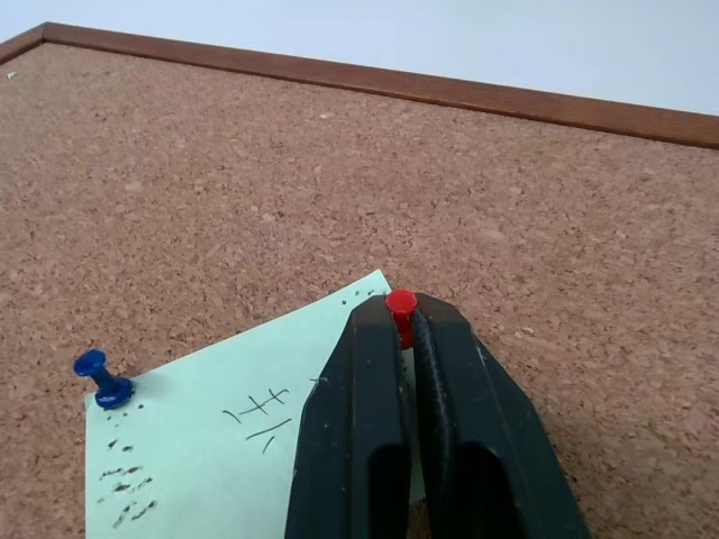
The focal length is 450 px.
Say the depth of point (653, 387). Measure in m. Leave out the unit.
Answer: 0.093
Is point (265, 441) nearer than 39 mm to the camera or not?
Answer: No
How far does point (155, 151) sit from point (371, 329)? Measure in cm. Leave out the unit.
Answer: 12.6
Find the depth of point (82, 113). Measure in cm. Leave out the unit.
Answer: 18.5
